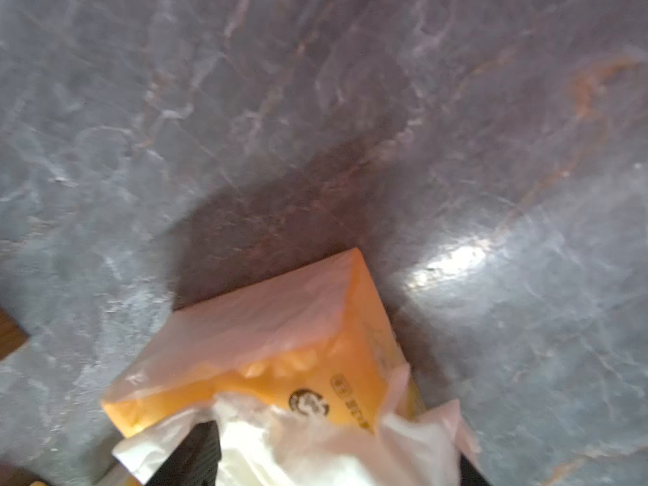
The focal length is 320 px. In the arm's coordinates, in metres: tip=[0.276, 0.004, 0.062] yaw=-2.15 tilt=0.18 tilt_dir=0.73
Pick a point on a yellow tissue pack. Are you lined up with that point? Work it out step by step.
Yellow tissue pack: pixel (291, 341)
Where the gripper would land: (333, 328)
Error right in the picture ≈ -0.008 m
Error up in the picture ≈ 0.027 m (measured parallel to the ground, though from here the point appears below the landing spot)
Picture right, in the arm's axes = (cos(yaw), sin(yaw)) = (cos(-2.15), sin(-2.15)) = (-0.547, -0.837)
Picture up, in the arm's axes = (-sin(yaw), cos(yaw)) = (0.837, -0.547)
Move = error right · picture right + error up · picture up = -0.008 · (-0.547, -0.837) + 0.027 · (0.837, -0.547) = (0.027, -0.008) m
Goal = tip + move = (0.276, 0.004) + (0.027, -0.008) = (0.303, -0.004) m
Distance to move = √(0.027² + (-0.008)²) = 0.028 m
Lined up (within 0.02 m)? 0.028 ≥ 0.02, so no
